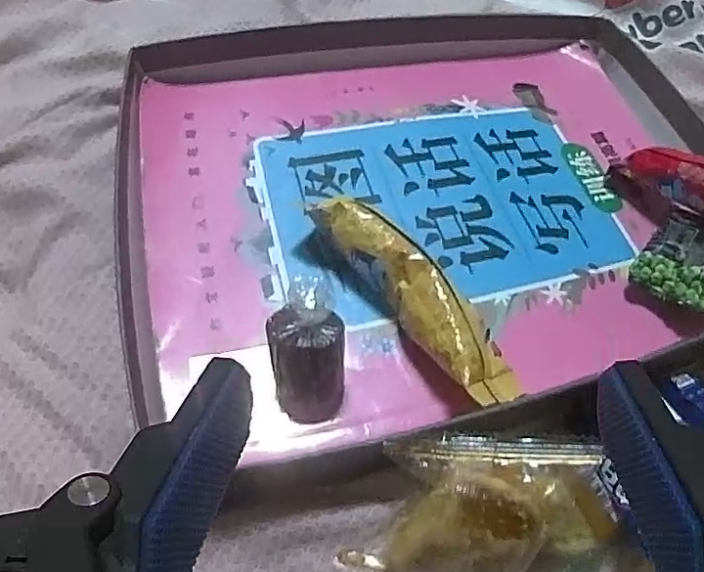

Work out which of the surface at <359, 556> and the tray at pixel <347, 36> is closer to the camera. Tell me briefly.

The surface at <359, 556> sits closer.

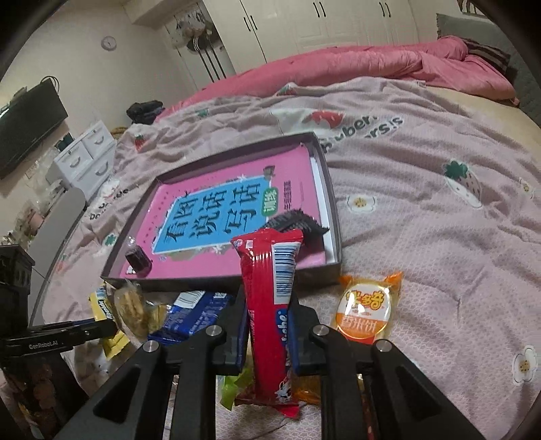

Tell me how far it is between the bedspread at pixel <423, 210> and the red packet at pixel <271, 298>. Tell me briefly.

Roughly 18.3 cm in a straight line.

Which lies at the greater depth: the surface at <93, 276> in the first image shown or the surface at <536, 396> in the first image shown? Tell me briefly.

the surface at <93, 276> in the first image shown

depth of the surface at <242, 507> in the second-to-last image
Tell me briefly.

19.9 cm from the camera.

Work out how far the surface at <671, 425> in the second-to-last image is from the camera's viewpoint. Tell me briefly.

Around 8.5 cm.

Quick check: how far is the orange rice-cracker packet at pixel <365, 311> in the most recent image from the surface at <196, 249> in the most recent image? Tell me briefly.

The distance is about 18.9 cm.

